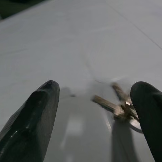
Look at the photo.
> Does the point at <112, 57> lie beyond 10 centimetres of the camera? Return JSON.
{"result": true}
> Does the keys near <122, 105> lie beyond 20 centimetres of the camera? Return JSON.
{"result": false}
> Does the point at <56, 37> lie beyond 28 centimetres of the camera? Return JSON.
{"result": false}
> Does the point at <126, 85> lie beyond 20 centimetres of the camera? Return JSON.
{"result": false}
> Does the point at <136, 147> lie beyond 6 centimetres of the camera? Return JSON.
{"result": true}
